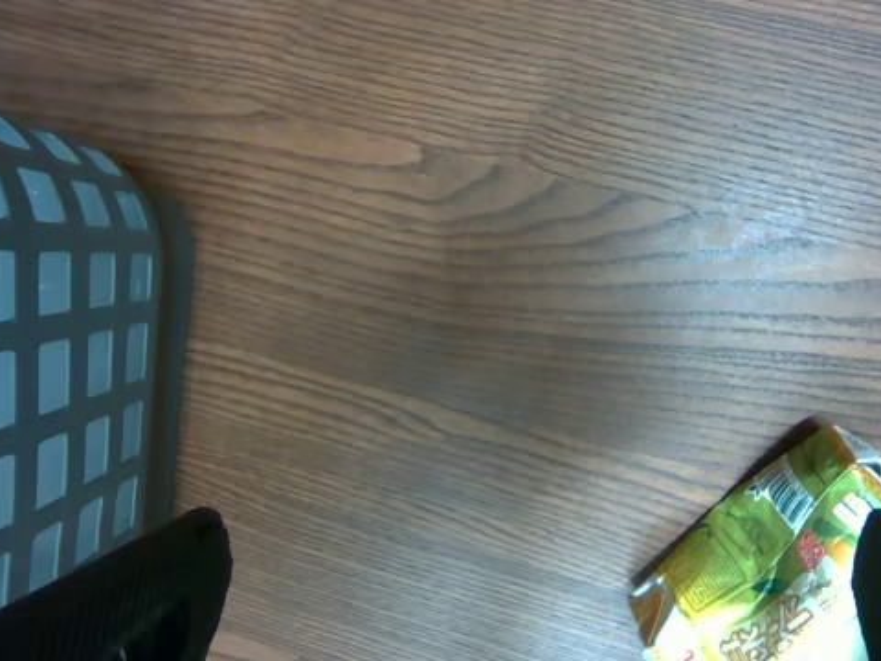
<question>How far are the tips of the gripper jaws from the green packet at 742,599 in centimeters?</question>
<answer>20.4 cm</answer>
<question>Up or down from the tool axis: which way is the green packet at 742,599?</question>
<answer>down</answer>
